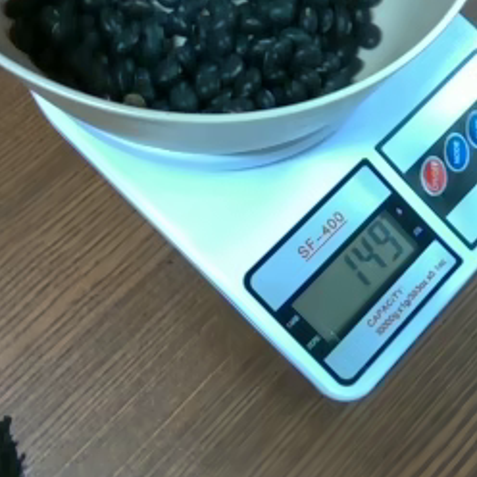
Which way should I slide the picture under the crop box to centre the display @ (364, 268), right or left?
Left.
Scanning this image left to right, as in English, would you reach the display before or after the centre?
After.
